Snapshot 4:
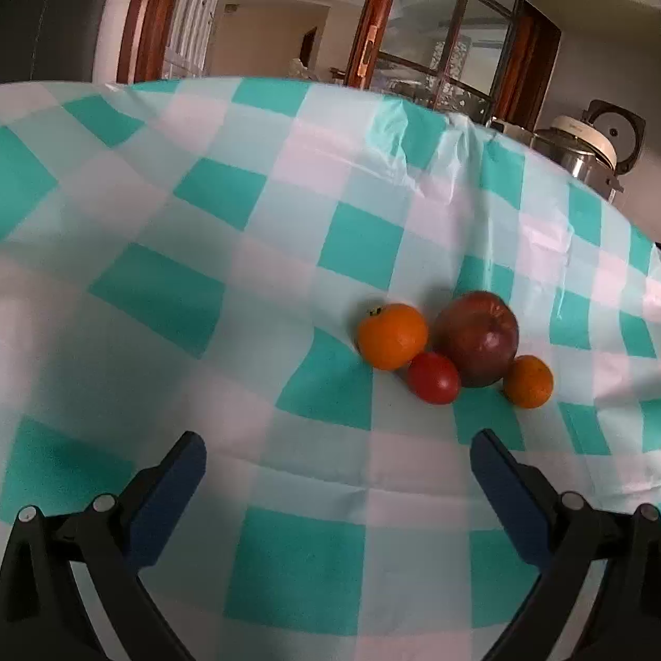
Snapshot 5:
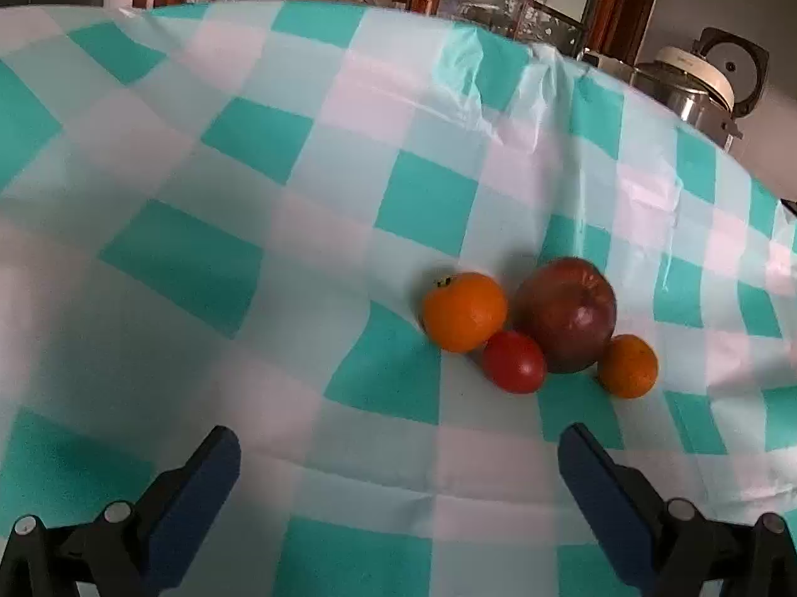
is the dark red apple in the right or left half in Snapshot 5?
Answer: right
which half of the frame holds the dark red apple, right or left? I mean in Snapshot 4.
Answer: right
